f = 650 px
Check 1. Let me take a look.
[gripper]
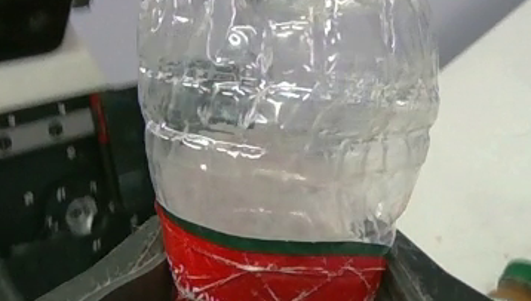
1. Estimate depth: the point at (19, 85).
0.237 m
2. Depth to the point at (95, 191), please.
0.253 m
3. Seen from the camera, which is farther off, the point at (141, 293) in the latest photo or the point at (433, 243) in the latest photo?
The point at (433, 243) in the latest photo
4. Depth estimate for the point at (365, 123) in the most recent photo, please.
0.098 m
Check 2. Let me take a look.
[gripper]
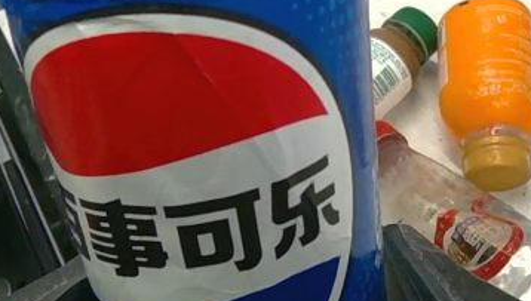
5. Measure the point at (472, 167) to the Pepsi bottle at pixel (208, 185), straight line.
0.325 m
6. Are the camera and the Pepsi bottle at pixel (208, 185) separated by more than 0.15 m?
No
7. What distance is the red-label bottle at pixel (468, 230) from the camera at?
0.318 m
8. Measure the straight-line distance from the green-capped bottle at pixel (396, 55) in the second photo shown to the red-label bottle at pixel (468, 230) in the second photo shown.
0.147 m
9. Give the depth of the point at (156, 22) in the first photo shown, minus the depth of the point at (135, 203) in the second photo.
0.023 m
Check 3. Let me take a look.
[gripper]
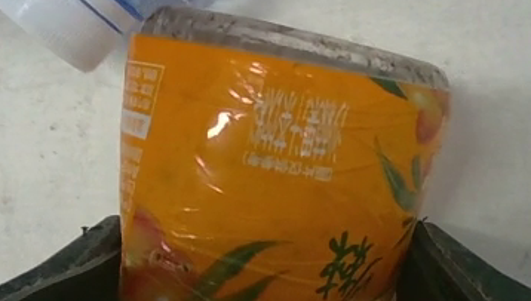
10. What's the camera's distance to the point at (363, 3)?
0.157 m
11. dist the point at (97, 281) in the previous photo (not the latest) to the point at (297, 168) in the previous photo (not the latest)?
0.033 m
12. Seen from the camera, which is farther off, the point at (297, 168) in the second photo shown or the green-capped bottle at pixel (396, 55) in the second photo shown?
The green-capped bottle at pixel (396, 55) in the second photo shown
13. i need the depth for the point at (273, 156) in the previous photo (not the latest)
0.078 m
